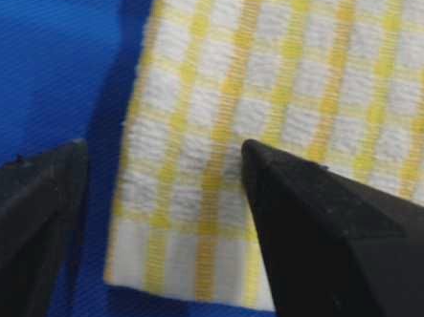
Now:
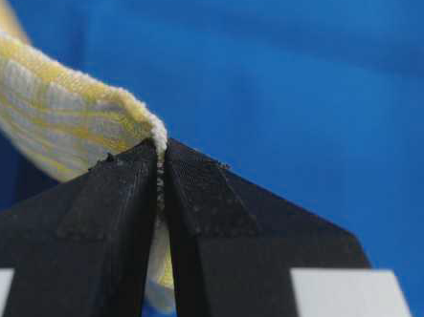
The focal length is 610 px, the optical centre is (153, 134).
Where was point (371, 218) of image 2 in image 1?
out of view
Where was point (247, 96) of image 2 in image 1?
out of view
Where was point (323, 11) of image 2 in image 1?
out of view
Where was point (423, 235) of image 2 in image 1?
out of view
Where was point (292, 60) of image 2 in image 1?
out of view
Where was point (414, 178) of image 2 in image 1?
out of view
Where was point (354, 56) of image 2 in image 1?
out of view
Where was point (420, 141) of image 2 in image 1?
out of view
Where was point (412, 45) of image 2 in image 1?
out of view
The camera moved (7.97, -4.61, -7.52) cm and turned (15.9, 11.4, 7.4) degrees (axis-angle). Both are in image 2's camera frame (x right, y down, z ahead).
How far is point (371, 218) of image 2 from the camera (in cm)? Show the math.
Match in image 1: out of view, so can't triangulate
Estimated depth ≈ 31.4 cm
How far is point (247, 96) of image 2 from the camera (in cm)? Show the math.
Match in image 1: out of view, so can't triangulate
Estimated depth ≈ 31.7 cm
